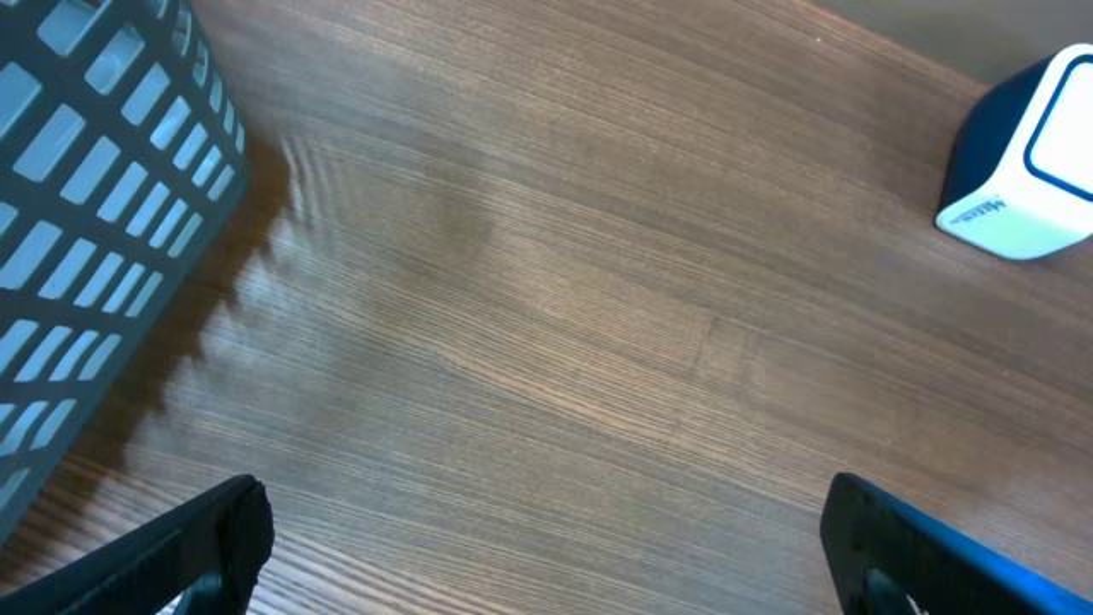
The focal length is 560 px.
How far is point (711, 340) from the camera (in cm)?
38.0
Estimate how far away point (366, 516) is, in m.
0.33
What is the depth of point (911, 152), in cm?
43.4
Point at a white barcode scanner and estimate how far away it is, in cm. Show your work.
Pixel: (1018, 185)
Endpoints: (1014, 79), (1014, 258)
Span in pixels = 258 − 79 = 179 px
Real span ≈ 13.0 cm
Depth = focal length × real span ÷ span in pixels = 560 × 13.0 ÷ 179 = 40.7 cm
